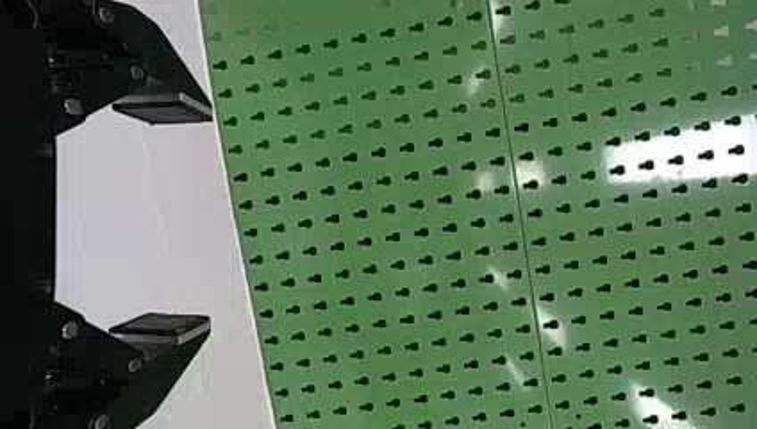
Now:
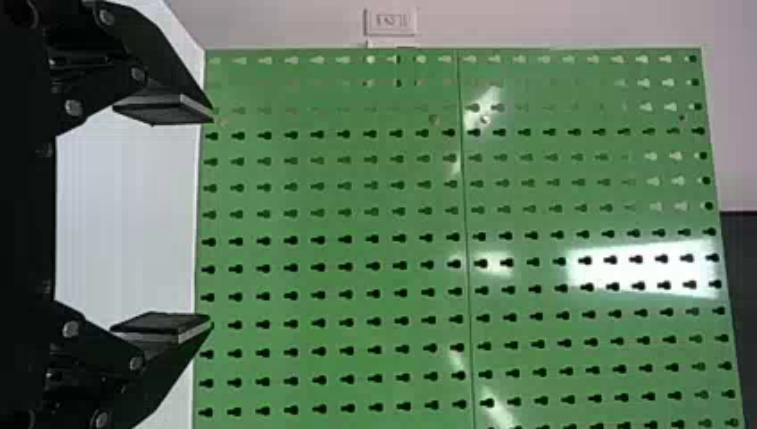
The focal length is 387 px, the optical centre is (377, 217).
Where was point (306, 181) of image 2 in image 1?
[327, 98]
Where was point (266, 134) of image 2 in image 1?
[277, 54]
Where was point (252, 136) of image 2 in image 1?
[262, 59]
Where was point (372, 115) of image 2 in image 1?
[386, 10]
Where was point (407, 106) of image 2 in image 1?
out of view
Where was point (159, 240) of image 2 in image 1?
[191, 179]
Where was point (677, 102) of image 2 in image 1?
out of view
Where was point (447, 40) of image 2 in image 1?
out of view
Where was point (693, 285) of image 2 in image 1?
out of view
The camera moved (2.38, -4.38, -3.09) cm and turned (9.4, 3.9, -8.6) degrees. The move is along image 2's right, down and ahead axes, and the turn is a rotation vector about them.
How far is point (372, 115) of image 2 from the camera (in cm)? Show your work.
Same point in image 1: (386, 10)
Lens distortion: small
Without the rotation = (386, 10) rotated by (-9.4, -3.9, 8.6) degrees = (384, 87)
Parallax in y = 87 - 115 = -28 px
Pixels from centre = 87 - 217 = -130 px
Depth = (focal length * move down - pixels from centre * move ahead) / parallax = (387 * (-4.38) - (-130) * (-3.09)) / (-28) = (-1695.06 - 401.7) / (-28) = -2096.76 / (-28) = 74.9 cm
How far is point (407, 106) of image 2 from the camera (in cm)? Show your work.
Same point in image 1: out of view, so can't triangulate
Depth by eye ~ 74.9 cm
